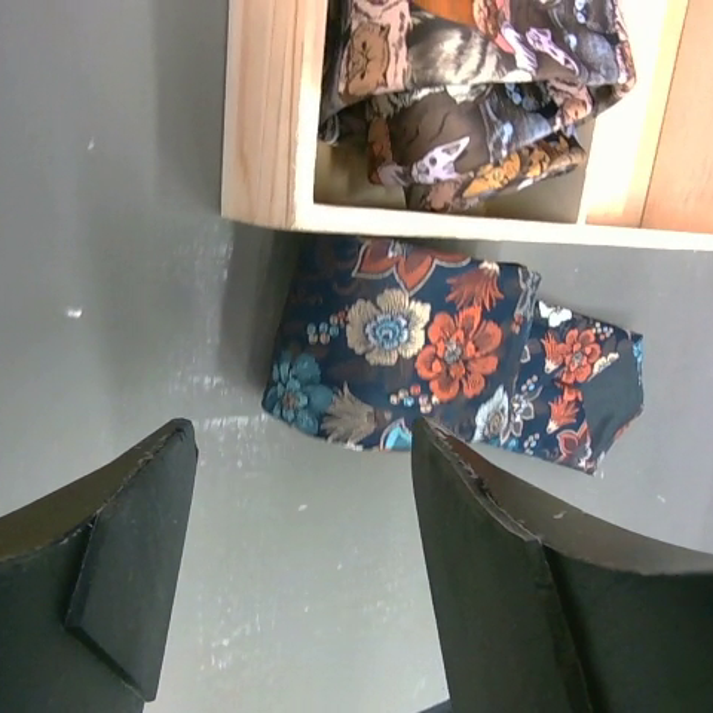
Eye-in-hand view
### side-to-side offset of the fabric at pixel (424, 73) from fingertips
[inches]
About 1.0 in right.

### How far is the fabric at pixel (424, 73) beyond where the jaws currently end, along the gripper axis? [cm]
4.2 cm from the fingertips.

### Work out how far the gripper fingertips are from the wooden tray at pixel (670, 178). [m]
roughly 0.242 m

